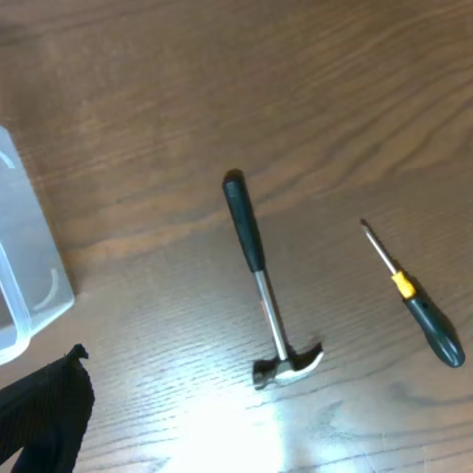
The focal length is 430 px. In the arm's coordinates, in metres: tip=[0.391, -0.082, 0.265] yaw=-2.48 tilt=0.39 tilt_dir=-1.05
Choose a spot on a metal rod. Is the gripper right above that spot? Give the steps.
Metal rod: at (263, 284)
Where the gripper would land: (272, 262)
Error right in the image ~ -0.008 m
Error up in the image ~ -0.019 m
Image right, in the arm's axes = (cos(yaw), sin(yaw)) = (cos(-2.48), sin(-2.48)) = (-0.789, -0.614)
Image up, in the arm's axes = (-sin(yaw), cos(yaw)) = (0.614, -0.789)
Move = error right * image right + error up * image up = -0.008 * (-0.789, -0.614) + (-0.019) * (0.614, -0.789) = (-0.005, 0.020) m
Goal = tip + move = (0.391, -0.082) + (-0.005, 0.020) = (0.386, -0.062) m
Length of the move = sqrt((-0.005)**2 + 0.020**2) = 0.021 m
Lined up (within 0.02 m)? 0.021 >= 0.02, so no
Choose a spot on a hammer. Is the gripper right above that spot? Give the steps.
Hammer: at (281, 369)
Where the gripper would land: (272, 262)
Error right in the image ~ 0.009 m
Error up in the image ~ -0.094 m
Image right, in the arm's axes = (cos(yaw), sin(yaw)) = (cos(-2.48), sin(-2.48)) = (-0.789, -0.614)
Image up, in the arm's axes = (-sin(yaw), cos(yaw)) = (0.614, -0.789)
Move = error right * image right + error up * image up = 0.009 * (-0.789, -0.614) + (-0.094) * (0.614, -0.789) = (-0.065, 0.069) m
Goal = tip + move = (0.391, -0.082) + (-0.065, 0.069) = (0.326, -0.013) m
Length of the move = sqrt((-0.065)**2 + 0.069**2) = 0.095 m
Lined up (within 0.02 m)? 0.095 >= 0.02, so no
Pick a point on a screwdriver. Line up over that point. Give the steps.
Screwdriver: at (435, 326)
Where the gripper would land: (272, 262)
Error right in the image ~ 0.141 m
Error up in the image ~ -0.054 m
Image right, in the arm's axes = (cos(yaw), sin(yaw)) = (cos(-2.48), sin(-2.48)) = (-0.789, -0.614)
Image up, in the arm's axes = (-sin(yaw), cos(yaw)) = (0.614, -0.789)
Move = error right * image right + error up * image up = 0.141 * (-0.789, -0.614) + (-0.054) * (0.614, -0.789) = (-0.144, -0.044) m
Goal = tip + move = (0.391, -0.082) + (-0.144, -0.044) = (0.247, -0.126) m
Length of the move = sqrt((-0.144)**2 + (-0.044)**2) = 0.151 m
Already lined up (within 0.02 m)? 0.151 >= 0.02, so no
